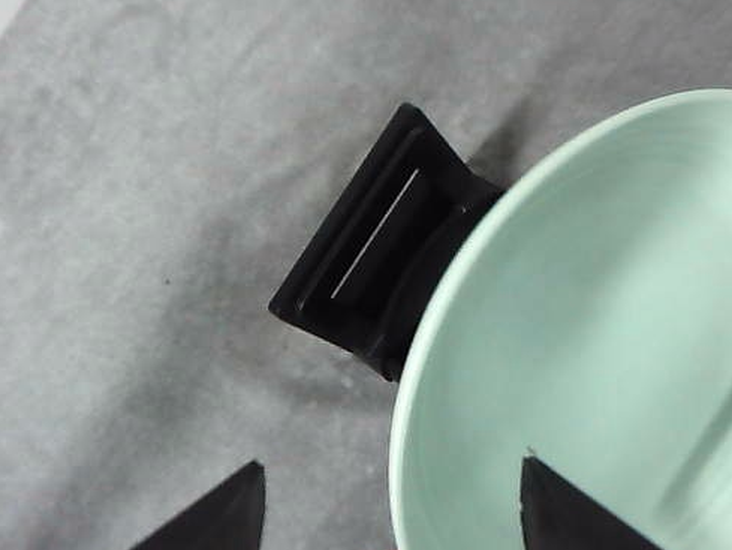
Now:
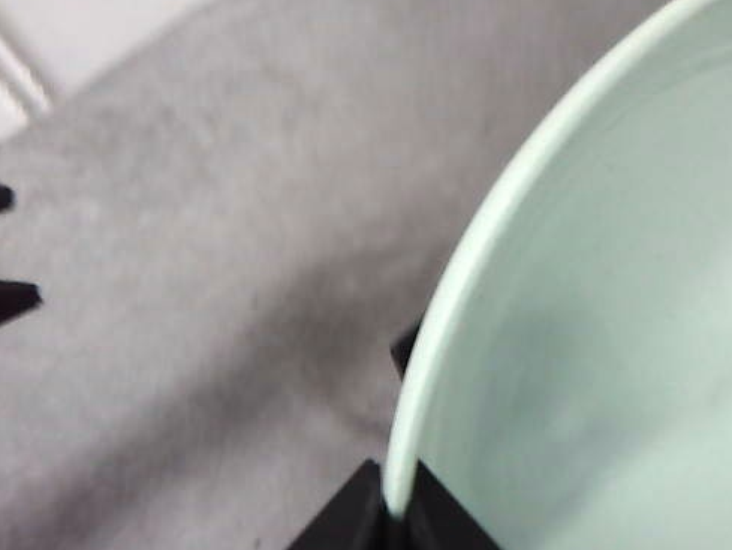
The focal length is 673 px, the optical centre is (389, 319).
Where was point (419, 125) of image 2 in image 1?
[296, 6]
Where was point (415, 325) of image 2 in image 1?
[332, 256]
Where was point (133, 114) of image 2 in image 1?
[14, 106]
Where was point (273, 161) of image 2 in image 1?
[153, 108]
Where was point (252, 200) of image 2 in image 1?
[141, 161]
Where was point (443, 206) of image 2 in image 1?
[340, 97]
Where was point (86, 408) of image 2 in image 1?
[33, 442]
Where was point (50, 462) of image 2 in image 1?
[14, 507]
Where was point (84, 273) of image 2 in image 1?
[4, 297]
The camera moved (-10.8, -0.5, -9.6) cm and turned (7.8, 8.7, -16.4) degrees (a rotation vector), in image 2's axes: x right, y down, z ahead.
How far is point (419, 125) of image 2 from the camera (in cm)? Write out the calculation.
In image 1: (296, 6)
Lens distortion: small
Corrected for the turn = (296, 6) rotated by (-7.8, -8.7, 16.4) degrees = (276, 78)
Shift in x = 276 - 419 = -143 px
Pixels from centre = 276 - 389 = -113 px
Depth = (focal length * move right - pixels from centre * move ahead) / shift = (673 * (-10.8) - (-113) * (-9.6)) / (-143) = (-7268.4 - 1084.8) / (-143) = -8353.2 / (-143) = 58.4 cm
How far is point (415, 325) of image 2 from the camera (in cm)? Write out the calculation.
In image 1: (332, 256)
Lens distortion: small
Corrected for the turn = (332, 256) rotated by (-7.8, -8.7, 16.4) degrees = (236, 318)
Shift in x = 236 - 415 = -179 px
Pixels from centre = 236 - 389 = -153 px
Depth = (focal length * move right - pixels from centre * move ahead) / shift = (673 * (-10.8) - (-153) * (-9.6)) / (-179) = (-7268.4 - 1468.8) / (-179) = -8737.2 / (-179) = 48.8 cm
